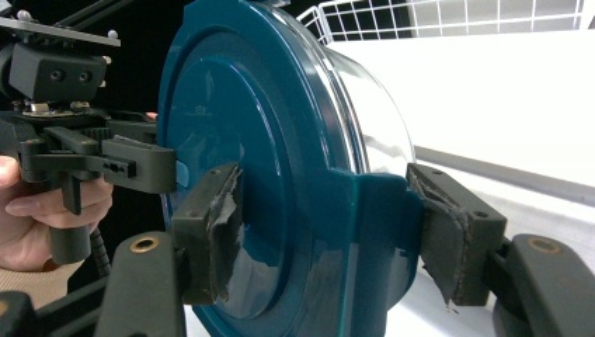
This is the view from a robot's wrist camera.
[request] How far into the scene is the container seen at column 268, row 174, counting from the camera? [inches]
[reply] approx. 3.4 inches
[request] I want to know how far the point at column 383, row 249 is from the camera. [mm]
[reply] approx. 67 millimeters
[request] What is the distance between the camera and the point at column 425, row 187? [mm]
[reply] approx. 85 millimeters
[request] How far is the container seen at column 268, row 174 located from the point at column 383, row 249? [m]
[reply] approx. 0.037 meters
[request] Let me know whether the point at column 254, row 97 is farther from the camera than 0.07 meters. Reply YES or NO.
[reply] YES
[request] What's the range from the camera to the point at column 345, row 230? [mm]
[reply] approx. 66 millimeters
